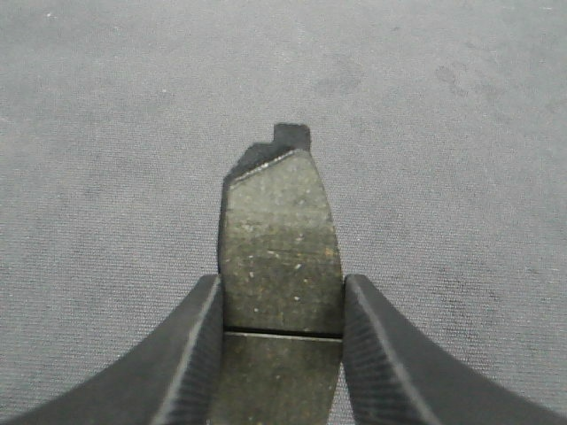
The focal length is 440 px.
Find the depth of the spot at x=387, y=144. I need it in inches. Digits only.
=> 15.2
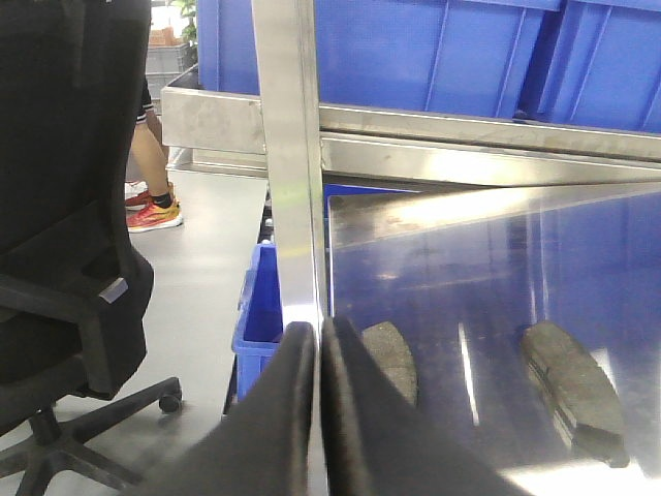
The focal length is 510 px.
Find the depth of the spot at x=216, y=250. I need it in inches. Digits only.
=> 79.9
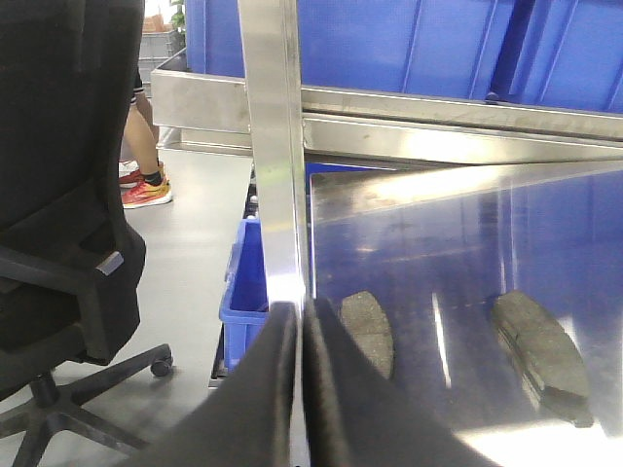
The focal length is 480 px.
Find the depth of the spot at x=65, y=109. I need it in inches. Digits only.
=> 27.6
